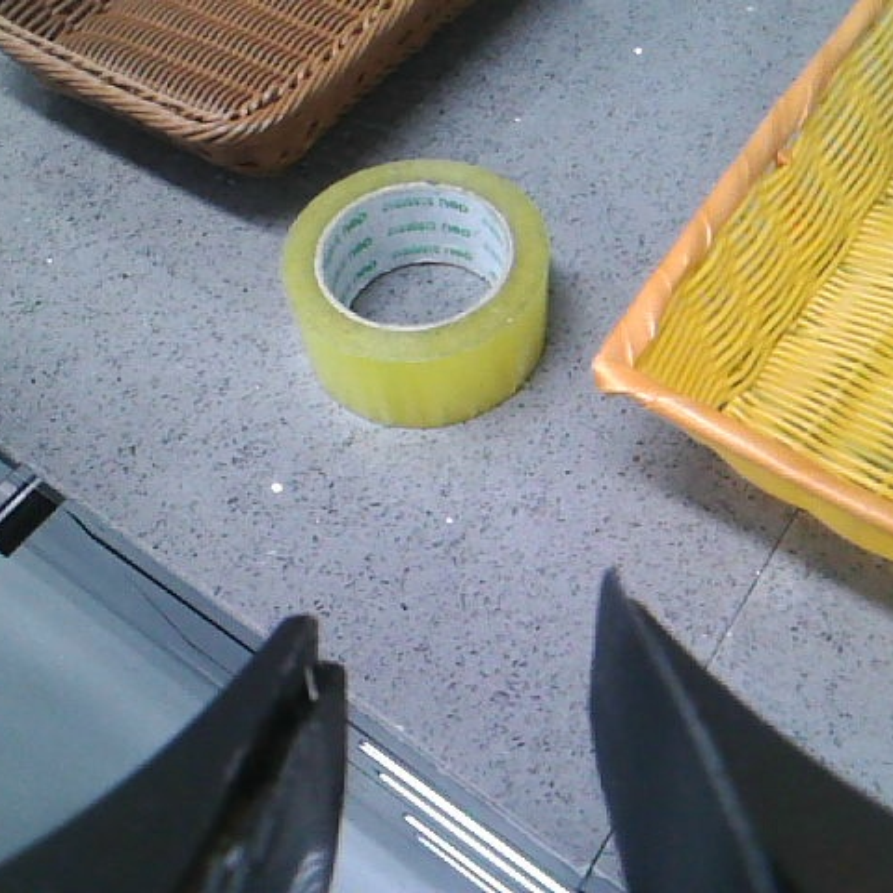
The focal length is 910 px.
Input: What move in the plane at right angles to the fingers makes the tool tip face the tape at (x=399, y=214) head-on? Give it in cm.
Output: left: 2.6, up: 1.5
